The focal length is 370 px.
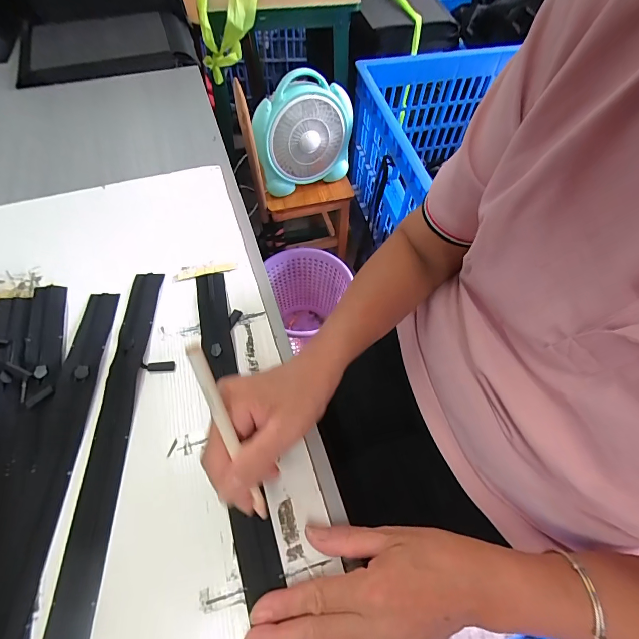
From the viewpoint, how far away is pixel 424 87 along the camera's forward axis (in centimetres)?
101.7

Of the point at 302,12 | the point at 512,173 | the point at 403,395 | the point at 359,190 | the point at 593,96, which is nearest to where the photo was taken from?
the point at 593,96

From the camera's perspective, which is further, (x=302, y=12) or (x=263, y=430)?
(x=302, y=12)

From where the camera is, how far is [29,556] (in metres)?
0.275

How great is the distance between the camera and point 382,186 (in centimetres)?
91.8

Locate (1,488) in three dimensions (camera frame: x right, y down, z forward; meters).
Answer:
(-0.256, 0.136, 0.296)

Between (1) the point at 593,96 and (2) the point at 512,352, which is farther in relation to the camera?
(2) the point at 512,352

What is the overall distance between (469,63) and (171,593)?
1255 mm

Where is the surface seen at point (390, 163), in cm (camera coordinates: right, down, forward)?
(16.4, -35.9, 84.5)

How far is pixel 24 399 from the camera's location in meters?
0.326

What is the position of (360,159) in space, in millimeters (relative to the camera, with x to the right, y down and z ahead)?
(119, -469, 1079)

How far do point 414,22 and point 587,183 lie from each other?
0.992 meters

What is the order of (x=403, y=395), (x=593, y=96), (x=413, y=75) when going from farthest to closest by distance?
(x=413, y=75), (x=403, y=395), (x=593, y=96)

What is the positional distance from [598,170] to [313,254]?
85.2cm

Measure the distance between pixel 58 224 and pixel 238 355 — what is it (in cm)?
33.6

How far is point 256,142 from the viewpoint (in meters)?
0.796

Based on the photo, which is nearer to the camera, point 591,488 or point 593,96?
point 593,96

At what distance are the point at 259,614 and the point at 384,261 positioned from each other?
0.997 feet

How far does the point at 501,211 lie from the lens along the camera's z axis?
0.247 m

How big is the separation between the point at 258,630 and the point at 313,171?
2.870 ft

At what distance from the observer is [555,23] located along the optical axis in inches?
7.90

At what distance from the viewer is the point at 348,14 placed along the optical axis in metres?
0.771

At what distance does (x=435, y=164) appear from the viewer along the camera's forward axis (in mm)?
1200
